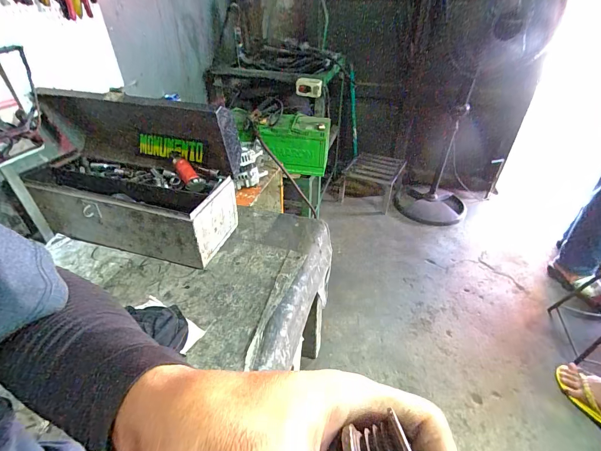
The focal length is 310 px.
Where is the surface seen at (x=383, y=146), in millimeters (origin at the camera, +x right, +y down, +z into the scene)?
(547, -516, 2034)

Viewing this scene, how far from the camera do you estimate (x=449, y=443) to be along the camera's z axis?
0.13 meters

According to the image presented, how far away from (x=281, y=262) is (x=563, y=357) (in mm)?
1218

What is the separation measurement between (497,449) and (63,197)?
4.459 feet

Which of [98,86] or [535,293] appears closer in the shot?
[98,86]

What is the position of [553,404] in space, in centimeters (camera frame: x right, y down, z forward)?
(85.0, 60.1, 104.2)

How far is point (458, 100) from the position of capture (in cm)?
168.5

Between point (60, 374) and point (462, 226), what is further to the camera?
point (462, 226)

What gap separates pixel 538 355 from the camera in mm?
1193

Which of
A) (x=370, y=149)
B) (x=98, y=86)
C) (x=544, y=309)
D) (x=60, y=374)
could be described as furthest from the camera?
(x=370, y=149)

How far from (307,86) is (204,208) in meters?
0.84

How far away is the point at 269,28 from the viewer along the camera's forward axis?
1.49 metres

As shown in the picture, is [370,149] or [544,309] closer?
[544,309]

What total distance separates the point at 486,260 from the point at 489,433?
0.85 m

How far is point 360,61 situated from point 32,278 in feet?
5.02

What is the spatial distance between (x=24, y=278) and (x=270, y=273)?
505mm

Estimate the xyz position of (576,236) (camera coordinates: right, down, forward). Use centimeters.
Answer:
(131.6, 5.3, 147.9)

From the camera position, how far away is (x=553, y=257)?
163.4 cm

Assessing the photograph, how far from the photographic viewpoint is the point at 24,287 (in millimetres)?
215

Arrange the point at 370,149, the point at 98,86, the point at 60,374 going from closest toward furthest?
the point at 60,374, the point at 98,86, the point at 370,149

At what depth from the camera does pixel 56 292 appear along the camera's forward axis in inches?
9.20

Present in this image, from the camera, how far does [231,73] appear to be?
1365 millimetres

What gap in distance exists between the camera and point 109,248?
74.6 cm
